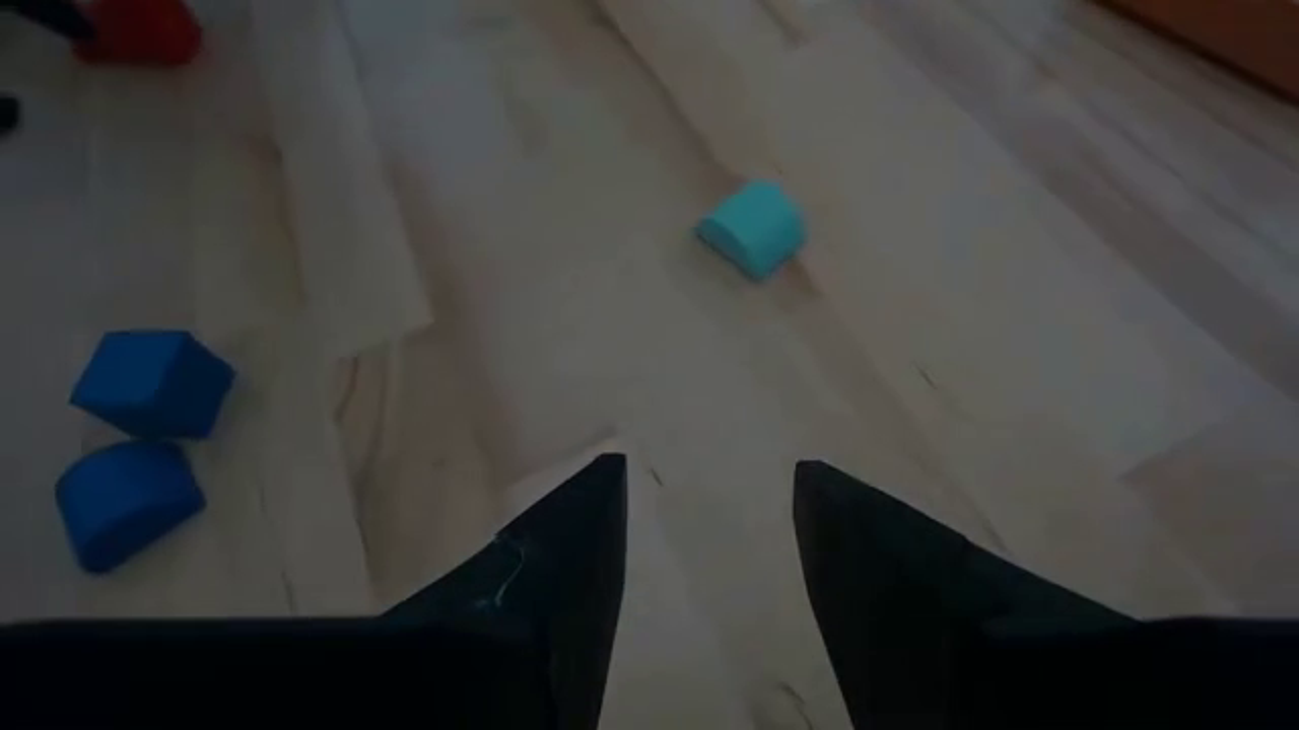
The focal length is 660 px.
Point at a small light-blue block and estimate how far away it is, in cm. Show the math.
Position in the image: (751, 230)
Endpoints: (726, 258), (787, 197)
Size in pixels = √((787 - 726)² + (258 - 197)²) = 86 px
True size ≈ 3.4 cm
Depth = focal length · true size / size in pixels = 660 · 3.4 / 86 = 26.1 cm
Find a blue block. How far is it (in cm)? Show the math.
Position in the image: (155, 382)
Endpoints: (130, 432), (184, 332)
Size in pixels = √((184 - 130)² + (432 - 332)²) = 114 px
True size ≈ 4.0 cm
Depth = focal length · true size / size in pixels = 660 · 4.0 / 114 = 23.2 cm
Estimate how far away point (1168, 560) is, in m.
0.196
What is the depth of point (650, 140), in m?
0.308
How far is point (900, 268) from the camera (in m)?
0.258
